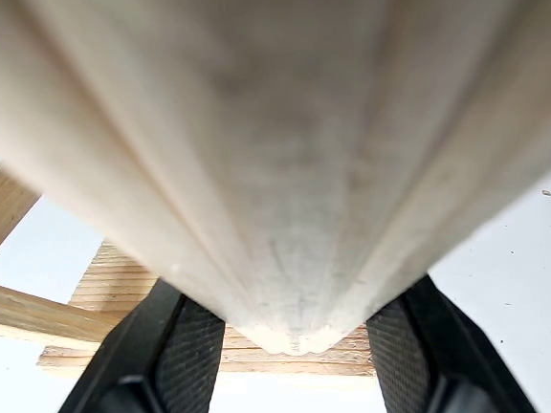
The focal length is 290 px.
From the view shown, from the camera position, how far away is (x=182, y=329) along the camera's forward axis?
0.061 m

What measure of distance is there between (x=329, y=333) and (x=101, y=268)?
174mm

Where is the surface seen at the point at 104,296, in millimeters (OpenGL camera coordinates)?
(-106, -56, -180)

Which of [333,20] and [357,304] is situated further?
[357,304]

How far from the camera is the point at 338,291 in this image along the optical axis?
62mm

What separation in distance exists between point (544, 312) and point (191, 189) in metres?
0.277

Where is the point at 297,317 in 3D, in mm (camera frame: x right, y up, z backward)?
(5, -28, -70)

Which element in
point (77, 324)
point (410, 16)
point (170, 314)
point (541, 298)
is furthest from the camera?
point (541, 298)

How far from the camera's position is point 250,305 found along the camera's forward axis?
2.64 inches

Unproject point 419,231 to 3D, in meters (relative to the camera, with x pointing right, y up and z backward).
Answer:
(0.026, -0.005, -0.051)

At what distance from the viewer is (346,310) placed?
0.226 ft

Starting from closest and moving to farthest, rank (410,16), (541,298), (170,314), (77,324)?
(410,16), (170,314), (77,324), (541,298)

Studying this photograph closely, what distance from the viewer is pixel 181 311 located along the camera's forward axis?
2.43 inches

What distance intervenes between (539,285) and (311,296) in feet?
0.834

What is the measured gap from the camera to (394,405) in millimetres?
65

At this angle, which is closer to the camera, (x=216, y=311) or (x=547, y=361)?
(x=216, y=311)

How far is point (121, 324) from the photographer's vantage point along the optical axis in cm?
6.0

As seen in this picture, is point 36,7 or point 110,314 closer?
point 36,7

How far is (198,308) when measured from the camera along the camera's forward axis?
0.224 feet

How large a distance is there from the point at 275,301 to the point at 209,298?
0.015 m

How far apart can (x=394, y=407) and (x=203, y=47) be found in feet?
0.267

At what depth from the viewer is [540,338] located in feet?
0.626
